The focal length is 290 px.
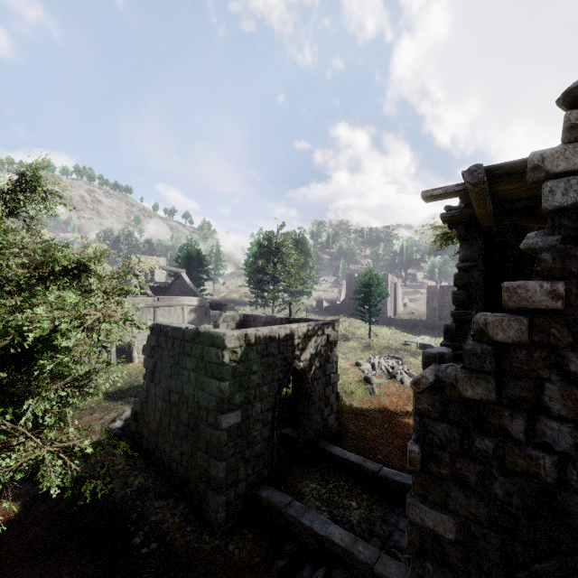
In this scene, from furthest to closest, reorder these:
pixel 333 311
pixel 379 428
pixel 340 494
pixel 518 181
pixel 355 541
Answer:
pixel 333 311
pixel 379 428
pixel 340 494
pixel 355 541
pixel 518 181

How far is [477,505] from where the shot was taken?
3.96 metres

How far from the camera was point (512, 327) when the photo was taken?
3.73 metres

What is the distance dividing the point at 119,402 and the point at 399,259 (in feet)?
232

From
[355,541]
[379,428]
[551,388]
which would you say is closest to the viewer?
[551,388]

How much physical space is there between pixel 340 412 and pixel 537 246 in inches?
474

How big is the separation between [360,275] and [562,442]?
2654 cm

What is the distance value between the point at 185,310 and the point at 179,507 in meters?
18.2

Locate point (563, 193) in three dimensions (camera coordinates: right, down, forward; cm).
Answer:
(327, -114, 345)

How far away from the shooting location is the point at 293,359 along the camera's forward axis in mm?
9852

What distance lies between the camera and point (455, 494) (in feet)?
13.6

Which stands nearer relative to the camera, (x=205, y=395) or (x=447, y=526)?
(x=447, y=526)

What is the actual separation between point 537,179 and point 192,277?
119 feet

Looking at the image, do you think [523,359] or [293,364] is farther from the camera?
[293,364]

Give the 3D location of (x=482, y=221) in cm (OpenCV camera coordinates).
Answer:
(433, -150, 646)

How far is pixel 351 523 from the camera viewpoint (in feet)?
26.1

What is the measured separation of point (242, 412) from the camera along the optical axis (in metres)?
8.08

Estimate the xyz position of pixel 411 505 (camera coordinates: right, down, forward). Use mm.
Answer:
(1896, 3350, 4477)

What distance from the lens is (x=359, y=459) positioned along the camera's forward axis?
9891 millimetres

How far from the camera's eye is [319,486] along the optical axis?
368 inches

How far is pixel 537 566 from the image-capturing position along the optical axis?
3502mm

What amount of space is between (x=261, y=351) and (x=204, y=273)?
31505mm

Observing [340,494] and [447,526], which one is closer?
[447,526]
